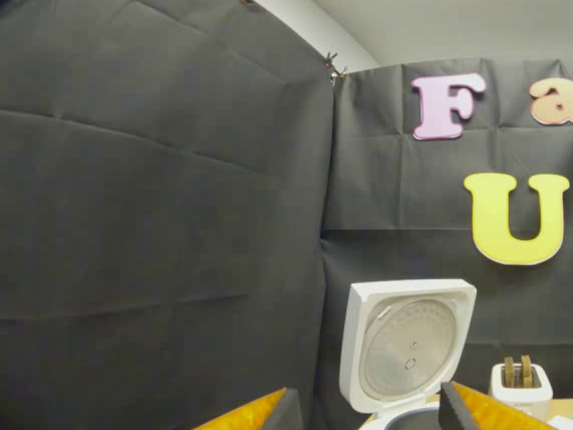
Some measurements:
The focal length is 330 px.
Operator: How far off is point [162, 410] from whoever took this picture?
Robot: Roughly 0.617 m
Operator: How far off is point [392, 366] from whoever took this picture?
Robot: Roughly 0.472 m
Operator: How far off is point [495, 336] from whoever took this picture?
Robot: Roughly 0.768 m
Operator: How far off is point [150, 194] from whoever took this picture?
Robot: Roughly 0.719 m
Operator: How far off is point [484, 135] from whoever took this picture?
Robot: Roughly 0.998 m
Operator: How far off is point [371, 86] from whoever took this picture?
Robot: Roughly 1.417 m
